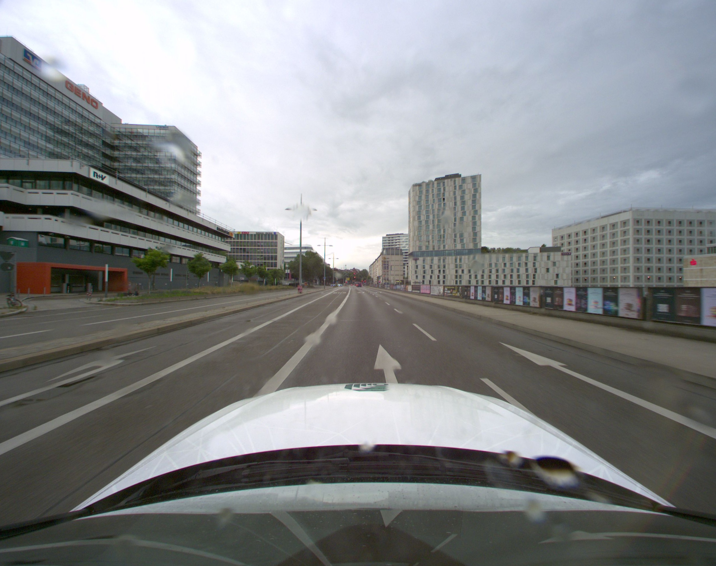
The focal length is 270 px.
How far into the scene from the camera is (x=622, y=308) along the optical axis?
7.99 meters

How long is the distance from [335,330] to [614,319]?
871 centimetres

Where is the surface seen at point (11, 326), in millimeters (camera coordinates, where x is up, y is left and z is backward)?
(-1903, 14945, -11387)

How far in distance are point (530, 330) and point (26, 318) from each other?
950 inches

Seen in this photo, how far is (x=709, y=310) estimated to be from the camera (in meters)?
6.07

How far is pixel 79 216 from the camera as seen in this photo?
1639 inches

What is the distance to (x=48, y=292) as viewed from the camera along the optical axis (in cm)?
3144

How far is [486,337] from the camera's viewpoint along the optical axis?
7304 mm

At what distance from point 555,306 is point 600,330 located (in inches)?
135

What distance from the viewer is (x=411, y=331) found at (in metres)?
8.35

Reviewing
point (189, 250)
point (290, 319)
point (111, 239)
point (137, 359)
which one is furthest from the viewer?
point (189, 250)

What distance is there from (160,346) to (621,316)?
514 inches

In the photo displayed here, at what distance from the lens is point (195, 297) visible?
31.4m

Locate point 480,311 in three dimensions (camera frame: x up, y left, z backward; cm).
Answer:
(-140, -563, -1284)

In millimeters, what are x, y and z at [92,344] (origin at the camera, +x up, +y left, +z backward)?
(-1528, 6612, -6556)

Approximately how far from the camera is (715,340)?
5944mm

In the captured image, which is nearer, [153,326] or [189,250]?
[153,326]

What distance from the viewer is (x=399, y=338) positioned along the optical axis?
728cm

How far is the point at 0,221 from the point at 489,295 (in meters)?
55.7

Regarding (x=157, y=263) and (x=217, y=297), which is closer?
(x=157, y=263)

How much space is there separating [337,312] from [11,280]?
4316 centimetres

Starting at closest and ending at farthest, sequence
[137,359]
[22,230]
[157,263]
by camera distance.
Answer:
1. [137,359]
2. [157,263]
3. [22,230]

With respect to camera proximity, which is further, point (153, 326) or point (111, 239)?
point (111, 239)
